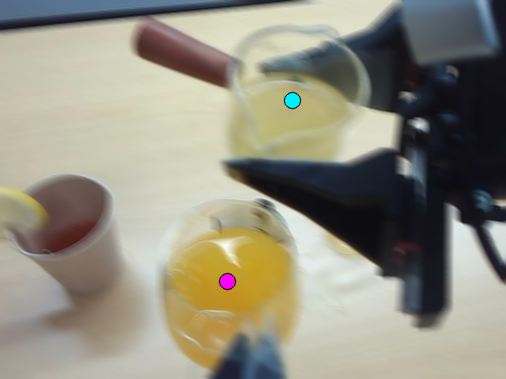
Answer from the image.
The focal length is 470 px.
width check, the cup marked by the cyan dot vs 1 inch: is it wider Yep
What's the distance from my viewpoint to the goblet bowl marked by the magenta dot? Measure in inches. 9.4
